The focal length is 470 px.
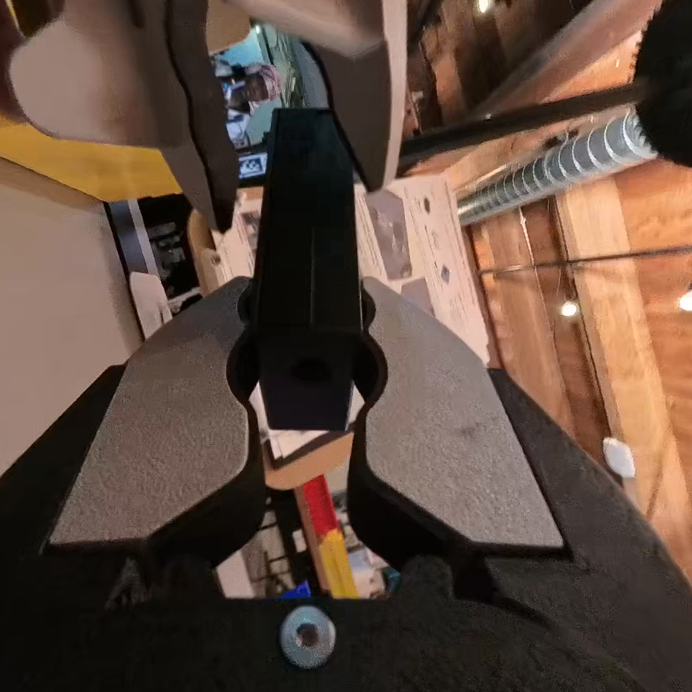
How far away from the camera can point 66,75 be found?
110mm

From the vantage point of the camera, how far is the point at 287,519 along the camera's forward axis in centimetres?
194.6

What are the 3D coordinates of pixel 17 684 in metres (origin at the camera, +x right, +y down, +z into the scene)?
(-0.033, 0.034, 0.046)

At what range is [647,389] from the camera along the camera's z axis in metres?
3.688

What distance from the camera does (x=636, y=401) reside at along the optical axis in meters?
3.697

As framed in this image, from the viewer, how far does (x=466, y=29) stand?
14.188 ft

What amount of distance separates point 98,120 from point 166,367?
0.079 m

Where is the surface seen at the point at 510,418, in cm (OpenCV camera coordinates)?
(2.8, 1.2, 8.6)

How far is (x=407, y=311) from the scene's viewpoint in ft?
0.369

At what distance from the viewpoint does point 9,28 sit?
10.8cm

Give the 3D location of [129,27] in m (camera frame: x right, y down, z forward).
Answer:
(-0.062, -0.091, 0.120)

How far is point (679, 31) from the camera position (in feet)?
3.433

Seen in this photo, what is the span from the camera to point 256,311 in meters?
0.098
